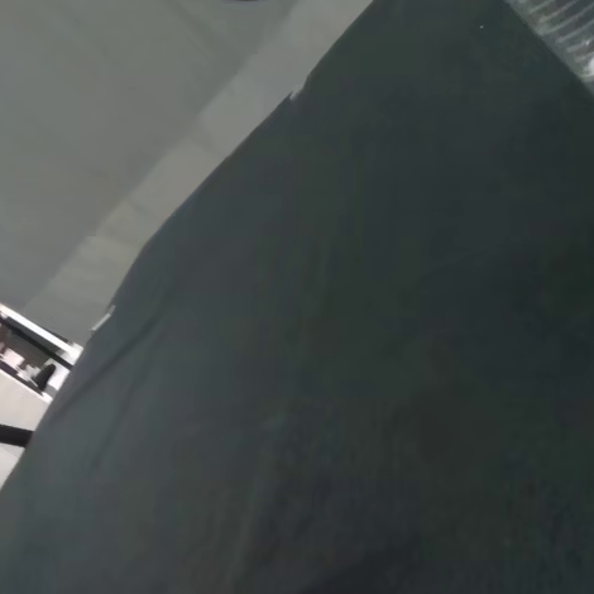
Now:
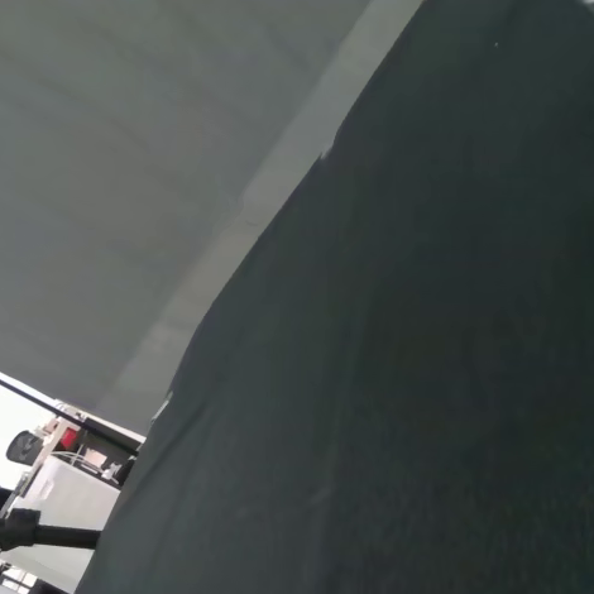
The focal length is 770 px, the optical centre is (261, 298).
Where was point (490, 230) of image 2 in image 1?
[457, 206]
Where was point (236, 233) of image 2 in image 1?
[188, 152]
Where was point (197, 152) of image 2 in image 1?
[158, 63]
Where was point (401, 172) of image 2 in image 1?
[375, 130]
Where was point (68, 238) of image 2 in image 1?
[14, 133]
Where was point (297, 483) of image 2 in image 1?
[250, 408]
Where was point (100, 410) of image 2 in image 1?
[27, 310]
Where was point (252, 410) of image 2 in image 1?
[205, 335]
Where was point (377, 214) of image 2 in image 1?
[347, 167]
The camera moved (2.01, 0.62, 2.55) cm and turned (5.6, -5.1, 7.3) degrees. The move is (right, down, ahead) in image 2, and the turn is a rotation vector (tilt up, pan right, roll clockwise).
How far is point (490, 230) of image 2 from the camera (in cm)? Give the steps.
Match in image 1: (457, 206)
Lens distortion: small
Corrected for the turn = (457, 206) rotated by (-5.6, 5.1, -7.3) degrees = (521, 251)
Parallax in x = 521 − 490 = 31 px
Pixels from centre = 521 − 261 = 260 px
Depth = (focal length × move right − pixels from centre × move ahead) ÷ parallax = (770 × 2.01 − 260 × 2.55) ÷ 31 = (1547.7 − 663) ÷ 31 = 884.7 ÷ 31 = 28.5 cm
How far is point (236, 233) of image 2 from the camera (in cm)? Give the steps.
Match in image 1: (188, 152)
Lens distortion: small
Corrected for the turn = (188, 152) rotated by (-5.6, 5.1, -7.3) degrees = (244, 235)
Parallax in x = 244 − 236 = 8 px, too small to triangulate
Estimated depth ≈ 208.6 cm
